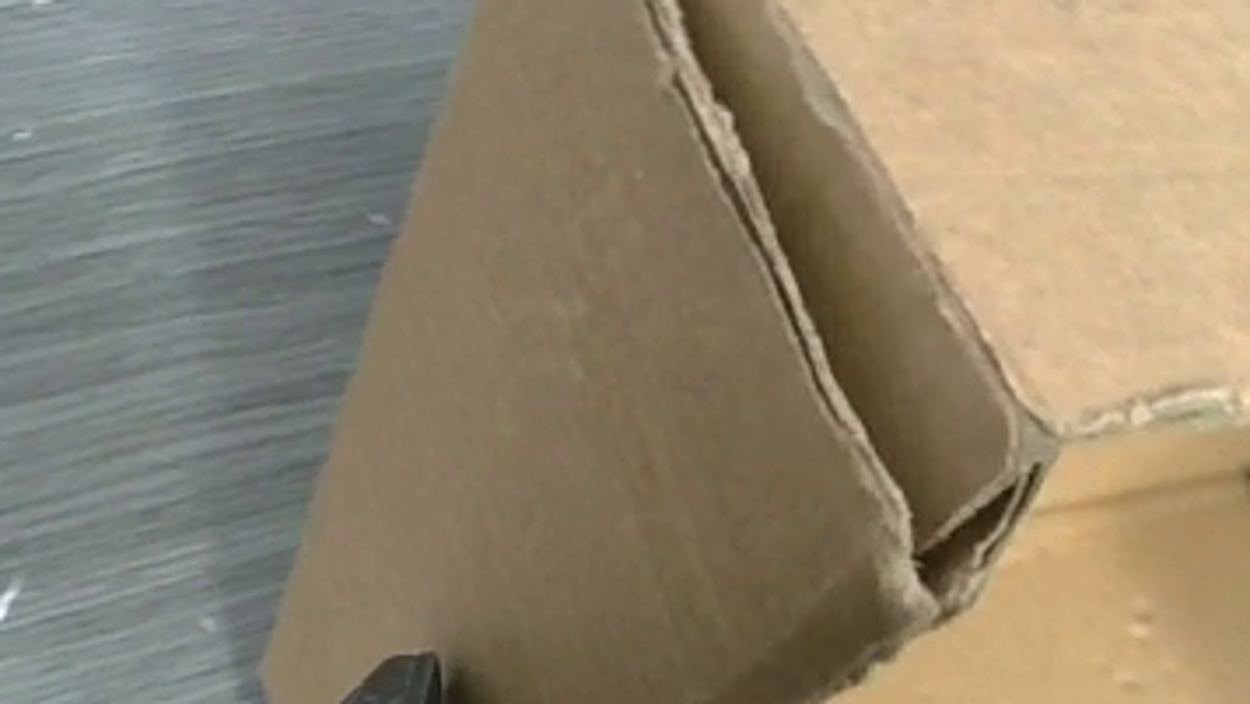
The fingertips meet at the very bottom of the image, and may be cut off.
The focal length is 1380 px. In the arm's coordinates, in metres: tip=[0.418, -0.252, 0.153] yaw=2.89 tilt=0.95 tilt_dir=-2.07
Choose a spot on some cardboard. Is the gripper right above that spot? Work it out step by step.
Cardboard: at (1038, 229)
Spot straight below the gripper: (534, 679)
Error right in the picture ~ 0.008 m
Error up in the picture ~ 0.034 m
Picture right, in the arm's axes = (cos(yaw), sin(yaw)) = (cos(2.89), sin(2.89)) = (-0.969, 0.249)
Picture up, in the arm's axes = (-sin(yaw), cos(yaw)) = (-0.249, -0.969)
Move = error right * picture right + error up * picture up = 0.008 * (-0.969, 0.249) + 0.034 * (-0.249, -0.969) = (-0.016, -0.031) m
New position = tip + move = (0.418, -0.252) + (-0.016, -0.031) = (0.402, -0.283) m
Distance to move = sqrt((-0.016)**2 + (-0.031)**2) = 0.035 m
Lined up (within 0.02 m)? 0.035 >= 0.02, so no
